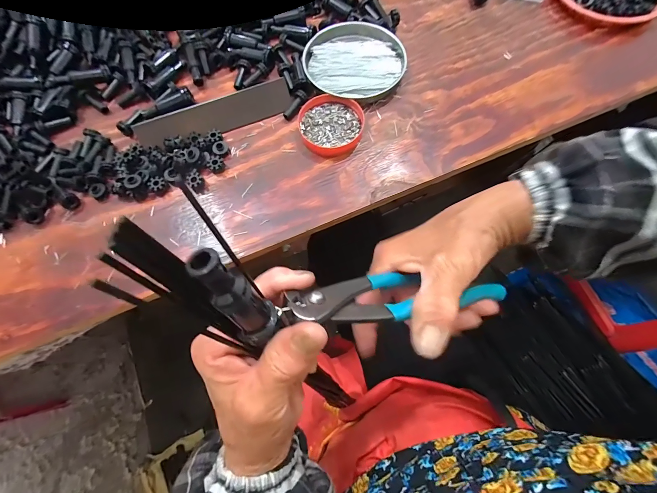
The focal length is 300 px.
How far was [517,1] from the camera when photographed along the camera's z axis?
1.439ft

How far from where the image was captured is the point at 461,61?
40.9 cm

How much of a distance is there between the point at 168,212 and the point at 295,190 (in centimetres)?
15.0

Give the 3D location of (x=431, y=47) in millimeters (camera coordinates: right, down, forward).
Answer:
(147, -283, 419)

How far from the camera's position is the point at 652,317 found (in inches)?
39.20

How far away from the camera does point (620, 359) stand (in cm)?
88.0

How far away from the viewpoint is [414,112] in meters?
0.384

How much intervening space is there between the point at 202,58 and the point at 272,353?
417 millimetres

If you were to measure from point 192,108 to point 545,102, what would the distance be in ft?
1.526

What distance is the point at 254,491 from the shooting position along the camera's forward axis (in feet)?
0.616

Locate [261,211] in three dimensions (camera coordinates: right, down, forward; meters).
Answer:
(-0.077, -0.040, 0.343)

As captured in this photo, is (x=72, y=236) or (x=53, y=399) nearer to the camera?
(x=72, y=236)

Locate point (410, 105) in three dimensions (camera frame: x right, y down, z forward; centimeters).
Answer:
(10.7, -18.5, 38.7)

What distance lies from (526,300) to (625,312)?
1.510ft

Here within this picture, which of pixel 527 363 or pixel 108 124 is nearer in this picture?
pixel 108 124

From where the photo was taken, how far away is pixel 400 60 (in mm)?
397

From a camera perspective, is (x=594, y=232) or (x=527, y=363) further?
(x=527, y=363)

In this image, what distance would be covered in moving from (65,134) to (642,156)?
58.2 centimetres

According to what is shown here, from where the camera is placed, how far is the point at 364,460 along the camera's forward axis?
0.299 metres

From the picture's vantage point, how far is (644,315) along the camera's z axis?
1010mm

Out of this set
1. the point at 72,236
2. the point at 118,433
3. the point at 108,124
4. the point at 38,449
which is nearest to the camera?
the point at 72,236

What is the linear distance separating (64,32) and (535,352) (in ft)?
4.180

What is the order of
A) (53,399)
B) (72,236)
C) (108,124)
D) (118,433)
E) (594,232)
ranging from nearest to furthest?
(594,232) < (72,236) < (108,124) < (53,399) < (118,433)
